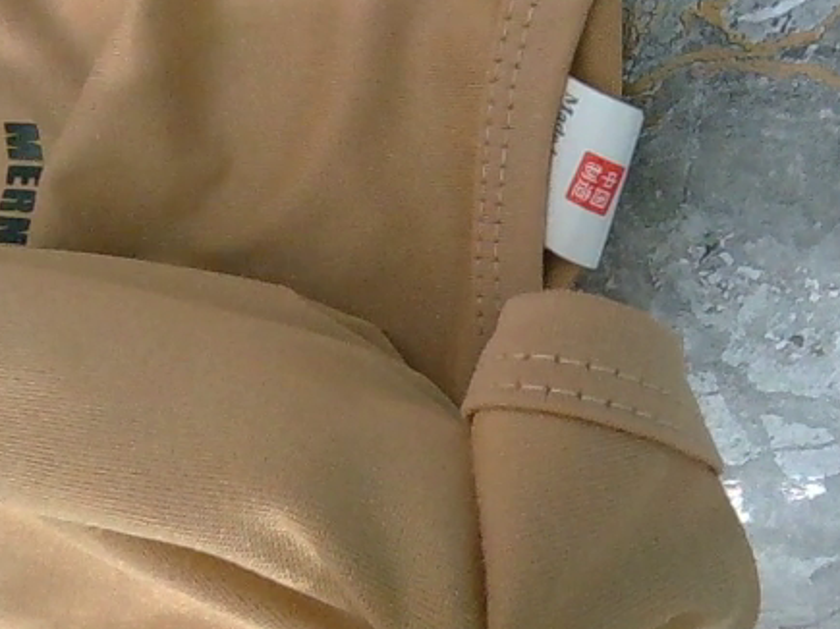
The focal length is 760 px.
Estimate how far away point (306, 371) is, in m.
0.103
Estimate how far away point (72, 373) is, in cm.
9.9
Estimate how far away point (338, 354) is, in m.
0.109
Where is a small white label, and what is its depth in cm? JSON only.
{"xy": [597, 126], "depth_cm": 12.0}
